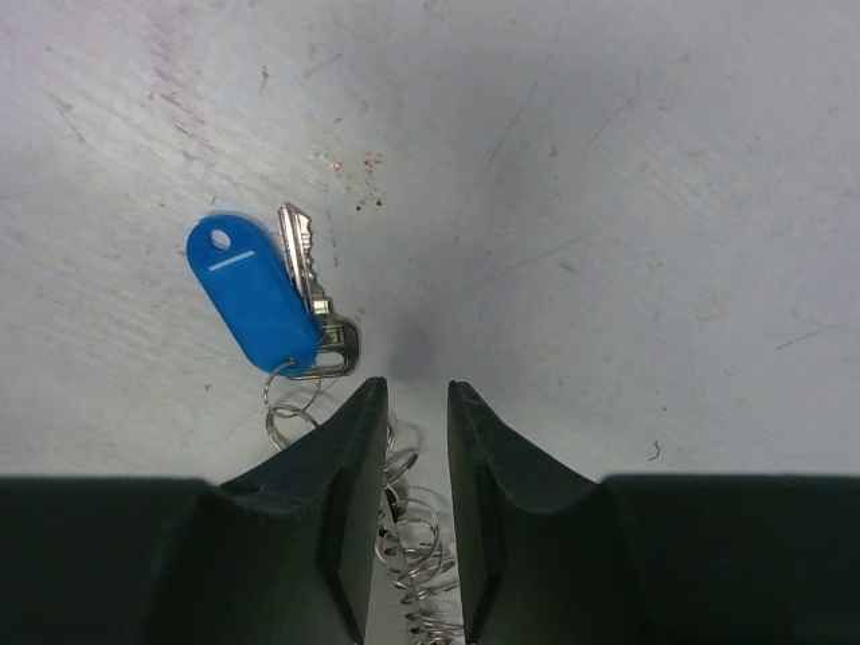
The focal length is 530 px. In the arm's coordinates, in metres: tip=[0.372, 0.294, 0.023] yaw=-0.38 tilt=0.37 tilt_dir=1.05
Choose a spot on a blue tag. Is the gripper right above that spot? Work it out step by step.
Blue tag: pixel (234, 258)
Where the gripper would land: (415, 363)
Gap right in the image: about -0.046 m
Gap up in the image: about 0.037 m
Image right, in the arm's axes = (cos(yaw), sin(yaw)) = (cos(-0.38), sin(-0.38)) = (0.929, -0.371)
Image up, in the arm's axes = (-sin(yaw), cos(yaw)) = (0.371, 0.929)
Move = gap right * image right + gap up * image up = -0.046 * (0.929, -0.371) + 0.037 * (0.371, 0.929) = (-0.029, 0.051) m
Target = tip + move = (0.372, 0.294) + (-0.029, 0.051) = (0.343, 0.345) m
Length of the move = sqrt((-0.029)^2 + 0.051^2) = 0.059 m
Lined up (within 0.02 m)? 0.059 >= 0.02, so no
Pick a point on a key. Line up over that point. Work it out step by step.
Key: pixel (339, 339)
Where the gripper would land: (415, 363)
Gap right in the image: about -0.021 m
Gap up in the image: about 0.010 m
Image right, in the arm's axes = (cos(yaw), sin(yaw)) = (cos(-0.38), sin(-0.38)) = (0.929, -0.371)
Image up, in the arm's axes = (-sin(yaw), cos(yaw)) = (0.371, 0.929)
Move = gap right * image right + gap up * image up = -0.021 * (0.929, -0.371) + 0.010 * (0.371, 0.929) = (-0.016, 0.017) m
Target = tip + move = (0.372, 0.294) + (-0.016, 0.017) = (0.356, 0.311) m
Length of the move = sqrt((-0.016)^2 + 0.017^2) = 0.023 m
Lined up already (within 0.02 m)? 0.023 >= 0.02, so no
